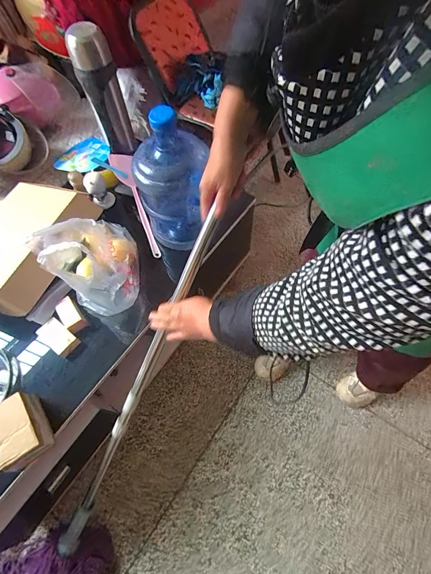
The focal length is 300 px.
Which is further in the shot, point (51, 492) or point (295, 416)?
point (295, 416)

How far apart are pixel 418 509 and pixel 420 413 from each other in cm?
28.5

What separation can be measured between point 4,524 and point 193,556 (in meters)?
0.53

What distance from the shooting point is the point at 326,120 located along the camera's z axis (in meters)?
0.18

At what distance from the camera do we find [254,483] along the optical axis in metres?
0.96

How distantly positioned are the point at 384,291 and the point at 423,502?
1.12 meters

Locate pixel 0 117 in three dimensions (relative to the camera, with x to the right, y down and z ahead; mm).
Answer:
(-721, -568, 1017)

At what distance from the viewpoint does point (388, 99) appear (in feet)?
0.43

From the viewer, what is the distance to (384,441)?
1.01 meters

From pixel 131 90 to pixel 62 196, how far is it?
1.642 feet

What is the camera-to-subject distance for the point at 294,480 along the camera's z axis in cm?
96.5

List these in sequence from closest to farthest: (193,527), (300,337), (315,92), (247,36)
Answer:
(315,92) → (300,337) → (247,36) → (193,527)

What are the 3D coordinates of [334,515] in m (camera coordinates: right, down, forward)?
(0.362, 0.693, 0.918)

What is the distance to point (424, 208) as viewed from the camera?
0.12 metres

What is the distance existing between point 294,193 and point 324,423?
3.348ft

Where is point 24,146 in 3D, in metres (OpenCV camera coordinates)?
(-0.654, -0.483, 1.040)

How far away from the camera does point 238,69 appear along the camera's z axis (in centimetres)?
39.4

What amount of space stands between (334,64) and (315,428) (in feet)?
3.61

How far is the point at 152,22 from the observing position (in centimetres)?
104.5

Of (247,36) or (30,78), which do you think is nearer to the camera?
(247,36)

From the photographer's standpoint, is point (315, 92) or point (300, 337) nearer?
point (315, 92)

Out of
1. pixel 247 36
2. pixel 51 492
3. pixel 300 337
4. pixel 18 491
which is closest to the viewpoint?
pixel 300 337

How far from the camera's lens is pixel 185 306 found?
530 mm
